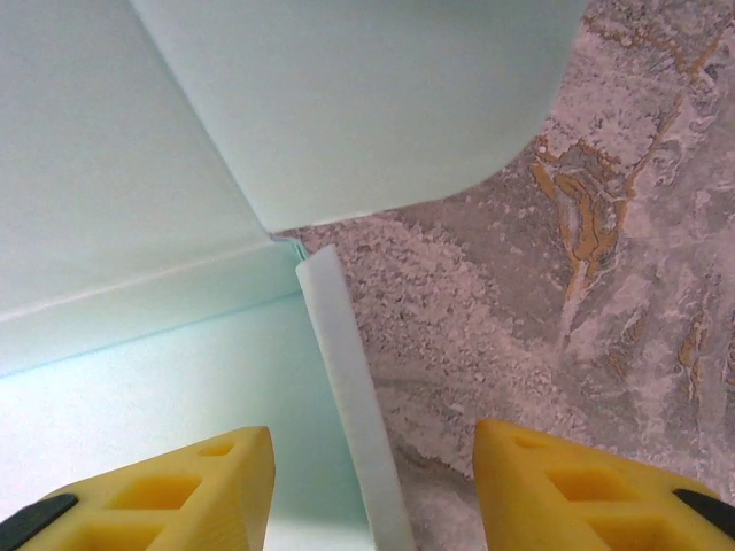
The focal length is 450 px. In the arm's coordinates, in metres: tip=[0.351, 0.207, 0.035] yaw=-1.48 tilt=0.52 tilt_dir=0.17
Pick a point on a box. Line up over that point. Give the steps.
Box: pixel (175, 344)
Spot straight below the gripper: (376, 423)
Offset right in the image ~ -0.049 m
Offset up in the image ~ 0.021 m
Image right, in the arm's axes = (cos(yaw), sin(yaw)) = (cos(-1.48), sin(-1.48)) = (0.091, -0.996)
Image up, in the arm's axes = (-sin(yaw), cos(yaw)) = (0.996, 0.091)
Move = offset right * image right + offset up * image up = -0.049 * (0.091, -0.996) + 0.021 * (0.996, 0.091) = (0.016, 0.051) m
New position = tip + move = (0.351, 0.207) + (0.016, 0.051) = (0.367, 0.258) m
Distance to move = sqrt(0.016**2 + 0.051**2) = 0.053 m
Lined up to begin with (within 0.02 m)? 0.053 >= 0.02, so no
